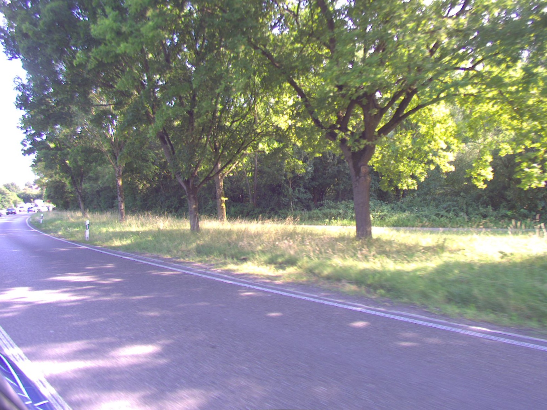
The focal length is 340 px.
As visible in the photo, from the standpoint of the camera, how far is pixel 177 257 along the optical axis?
10803mm

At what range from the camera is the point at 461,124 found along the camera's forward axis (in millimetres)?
15596

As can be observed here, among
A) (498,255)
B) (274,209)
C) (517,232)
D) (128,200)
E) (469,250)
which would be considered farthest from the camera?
(128,200)

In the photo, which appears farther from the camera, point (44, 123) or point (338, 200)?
point (338, 200)

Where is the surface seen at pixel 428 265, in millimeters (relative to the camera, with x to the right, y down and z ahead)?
(3653, 1379, 7918)

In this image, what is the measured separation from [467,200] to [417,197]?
407 cm

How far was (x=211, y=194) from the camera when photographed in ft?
119

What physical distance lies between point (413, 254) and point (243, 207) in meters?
28.4

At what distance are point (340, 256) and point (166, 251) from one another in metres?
6.27

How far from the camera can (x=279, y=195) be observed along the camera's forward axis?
3308cm

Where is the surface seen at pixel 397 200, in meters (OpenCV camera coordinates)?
(11.87, -0.46, 32.29)

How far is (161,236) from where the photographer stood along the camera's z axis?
14626mm

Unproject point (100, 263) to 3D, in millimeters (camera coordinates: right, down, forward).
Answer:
(-4759, 1559, 9565)

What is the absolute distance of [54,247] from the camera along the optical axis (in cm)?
1419

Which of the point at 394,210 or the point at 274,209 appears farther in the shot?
the point at 274,209

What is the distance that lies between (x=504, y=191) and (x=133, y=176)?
34.9m

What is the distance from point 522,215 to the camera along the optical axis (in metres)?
21.3

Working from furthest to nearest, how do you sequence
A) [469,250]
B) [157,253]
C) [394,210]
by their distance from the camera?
[394,210] > [157,253] > [469,250]

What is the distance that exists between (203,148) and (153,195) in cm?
2971

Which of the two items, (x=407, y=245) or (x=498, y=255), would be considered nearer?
(x=498, y=255)

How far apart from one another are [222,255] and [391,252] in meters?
5.12

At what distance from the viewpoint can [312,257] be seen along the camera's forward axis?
9214mm

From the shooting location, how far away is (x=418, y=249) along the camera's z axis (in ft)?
36.3
